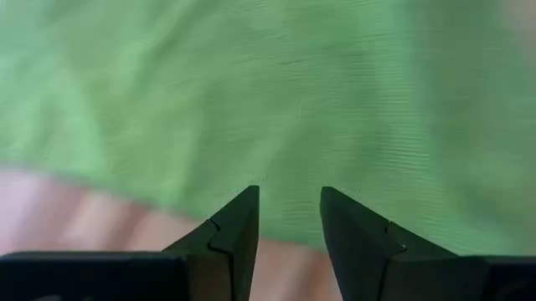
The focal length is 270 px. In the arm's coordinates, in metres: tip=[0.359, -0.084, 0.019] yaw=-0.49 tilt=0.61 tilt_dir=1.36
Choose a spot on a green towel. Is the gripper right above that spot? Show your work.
Green towel: at (179, 100)
Spot straight below the gripper: (302, 204)
Offset right in the picture ≈ -0.076 m
Offset up in the picture ≈ 0.065 m
Picture right, in the arm's axes = (cos(yaw), sin(yaw)) = (cos(-0.49), sin(-0.49)) = (0.882, -0.471)
Picture up, in the arm's axes = (-sin(yaw), cos(yaw)) = (0.471, 0.882)
Move = offset right · picture right + offset up · picture up = -0.076 · (0.882, -0.471) + 0.065 · (0.471, 0.882) = (-0.036, 0.093) m
Goal = tip + move = (0.359, -0.084) + (-0.036, 0.093) = (0.323, 0.009) m
Distance to move = √((-0.036)² + 0.093²) = 0.100 m
Lined up (within 0.02 m)? 0.100 ≥ 0.02, so no
